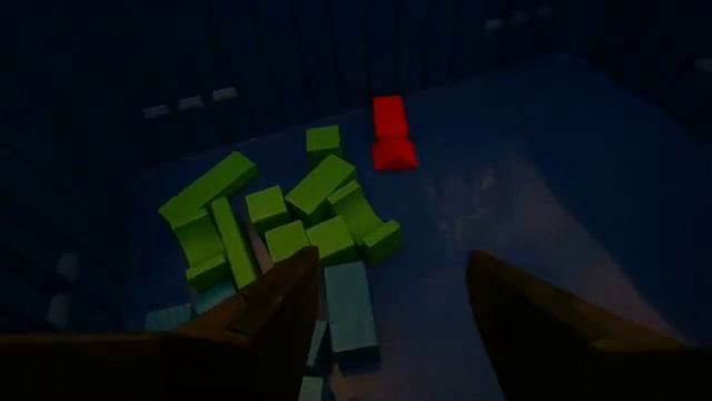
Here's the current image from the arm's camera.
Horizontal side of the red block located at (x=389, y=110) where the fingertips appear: left
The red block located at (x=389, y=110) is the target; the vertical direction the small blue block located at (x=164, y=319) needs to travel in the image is up.
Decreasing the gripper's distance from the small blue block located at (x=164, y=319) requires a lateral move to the left.
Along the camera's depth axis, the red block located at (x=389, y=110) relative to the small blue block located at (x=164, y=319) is farther.
